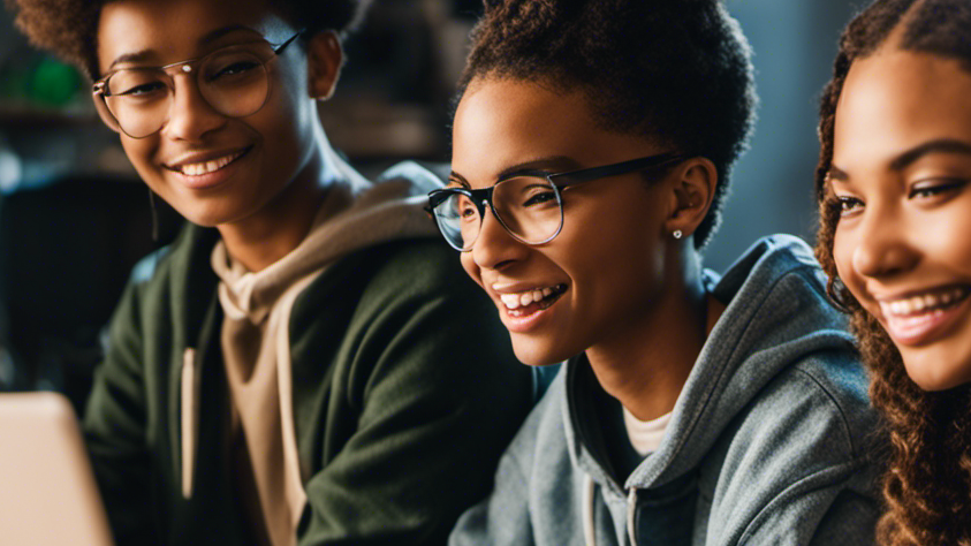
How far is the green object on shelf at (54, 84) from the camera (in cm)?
436.7
